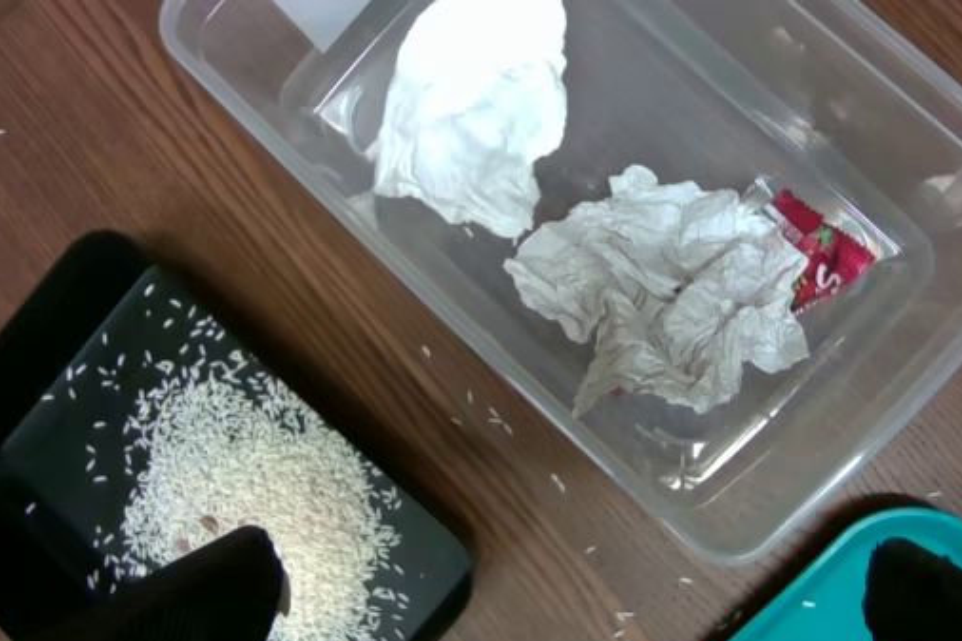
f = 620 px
Prompt: lateral offset of the black tray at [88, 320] from the end effector's fingertips. No need to be exact.
Response: Left 27 cm

Prompt: Estimate how much forward motion is left before the fingertips come level with the black tray. No need to be exact.
Response: 24 cm

